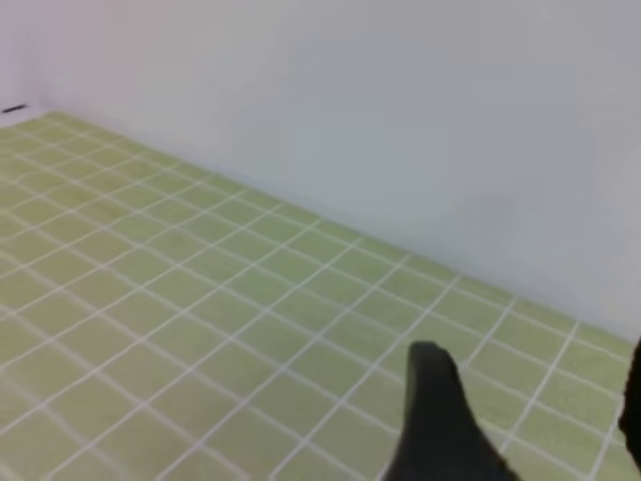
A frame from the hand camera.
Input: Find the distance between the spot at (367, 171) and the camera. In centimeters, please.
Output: 53.1
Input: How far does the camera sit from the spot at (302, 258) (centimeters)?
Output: 51.8
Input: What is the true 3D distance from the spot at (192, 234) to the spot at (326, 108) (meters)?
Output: 0.161
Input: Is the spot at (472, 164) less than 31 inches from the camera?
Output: Yes
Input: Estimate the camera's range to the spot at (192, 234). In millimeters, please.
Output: 543
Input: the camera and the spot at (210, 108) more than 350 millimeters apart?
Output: Yes
